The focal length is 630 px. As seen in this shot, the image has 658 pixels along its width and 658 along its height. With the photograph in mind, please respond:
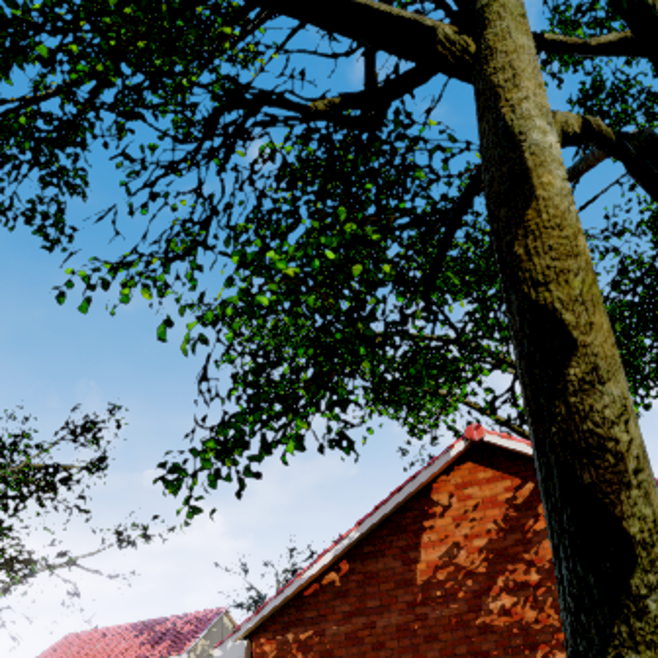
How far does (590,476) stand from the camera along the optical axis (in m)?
1.85

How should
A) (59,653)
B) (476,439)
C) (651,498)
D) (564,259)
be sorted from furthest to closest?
(59,653)
(476,439)
(564,259)
(651,498)

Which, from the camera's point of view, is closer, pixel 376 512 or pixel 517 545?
pixel 517 545

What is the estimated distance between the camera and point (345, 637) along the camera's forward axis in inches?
455

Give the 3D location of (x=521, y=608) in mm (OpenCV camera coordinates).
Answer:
(3459, 4971, 10643)

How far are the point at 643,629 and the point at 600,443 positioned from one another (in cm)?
55

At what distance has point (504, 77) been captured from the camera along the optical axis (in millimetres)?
2947

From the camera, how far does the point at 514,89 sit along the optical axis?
9.38ft

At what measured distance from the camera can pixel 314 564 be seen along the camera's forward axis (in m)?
12.1

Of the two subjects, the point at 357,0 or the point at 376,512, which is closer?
the point at 357,0

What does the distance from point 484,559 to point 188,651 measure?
37.3 meters

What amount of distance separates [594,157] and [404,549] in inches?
326

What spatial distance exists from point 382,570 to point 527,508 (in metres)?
3.02

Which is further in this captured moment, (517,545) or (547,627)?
(517,545)

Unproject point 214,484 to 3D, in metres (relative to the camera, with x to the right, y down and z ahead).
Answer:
(-0.90, 1.28, 5.22)

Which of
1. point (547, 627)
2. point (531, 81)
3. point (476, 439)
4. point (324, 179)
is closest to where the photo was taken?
point (531, 81)

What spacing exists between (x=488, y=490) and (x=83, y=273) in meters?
8.01

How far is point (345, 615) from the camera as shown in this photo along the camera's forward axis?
11.7m

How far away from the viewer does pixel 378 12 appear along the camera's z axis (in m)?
3.59

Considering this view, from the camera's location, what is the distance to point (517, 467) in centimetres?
1182

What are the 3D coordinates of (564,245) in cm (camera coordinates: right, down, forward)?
(90, -31, 229)

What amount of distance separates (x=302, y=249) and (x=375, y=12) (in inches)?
218

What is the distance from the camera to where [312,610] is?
12014 millimetres
